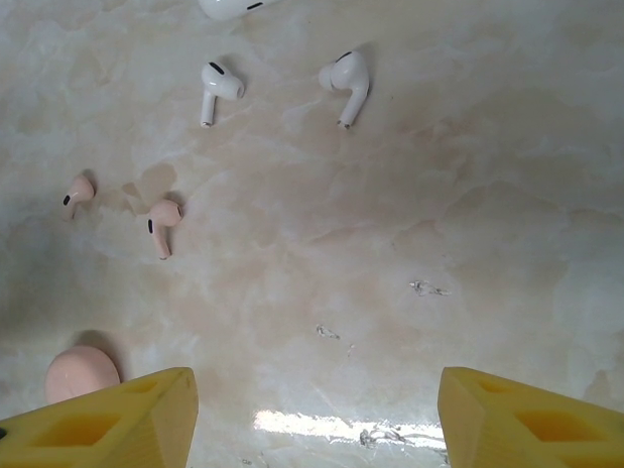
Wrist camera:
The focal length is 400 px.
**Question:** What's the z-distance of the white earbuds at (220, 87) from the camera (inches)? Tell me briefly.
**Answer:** Estimated at 7.9 inches.

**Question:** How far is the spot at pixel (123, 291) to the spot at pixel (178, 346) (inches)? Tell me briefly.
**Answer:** Around 2.0 inches, point to point.

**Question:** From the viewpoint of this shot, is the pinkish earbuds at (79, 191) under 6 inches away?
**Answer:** nope

